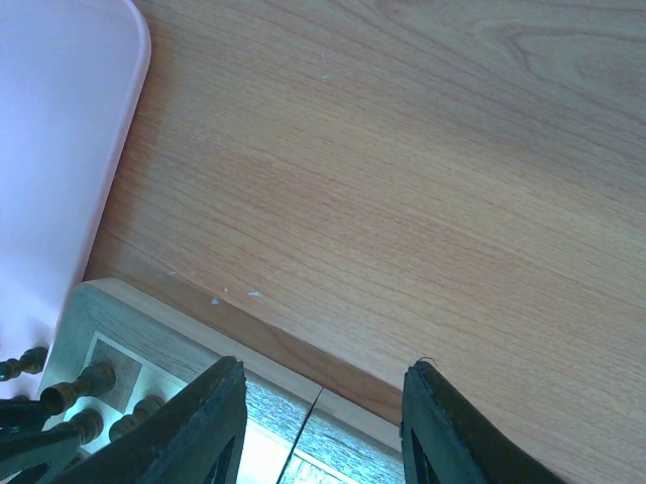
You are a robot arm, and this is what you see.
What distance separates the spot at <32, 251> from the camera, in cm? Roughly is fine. It's 24 centimetres away.
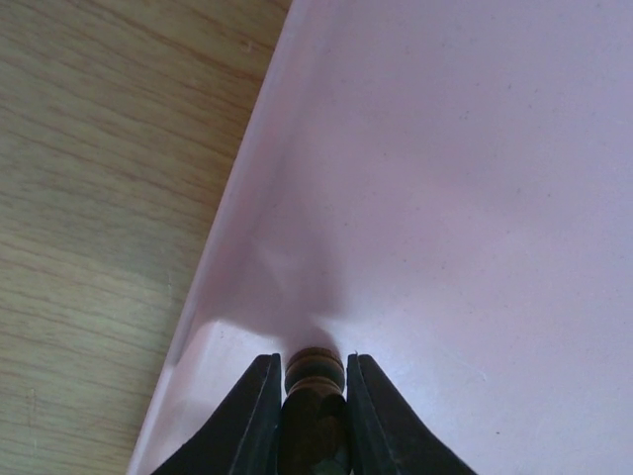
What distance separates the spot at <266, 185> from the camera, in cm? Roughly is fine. It's 9 centimetres away.
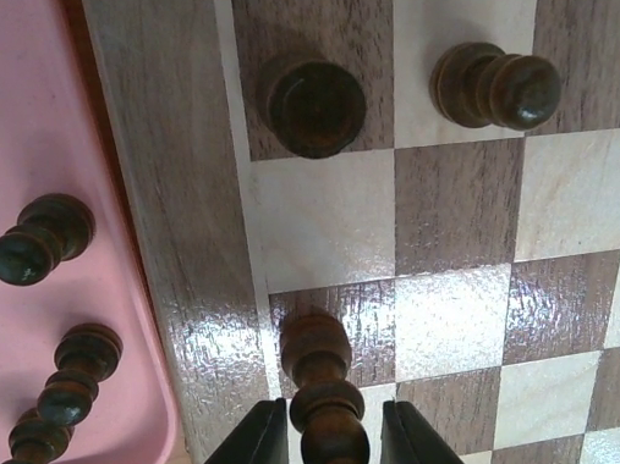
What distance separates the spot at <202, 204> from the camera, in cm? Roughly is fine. It's 10 centimetres away.
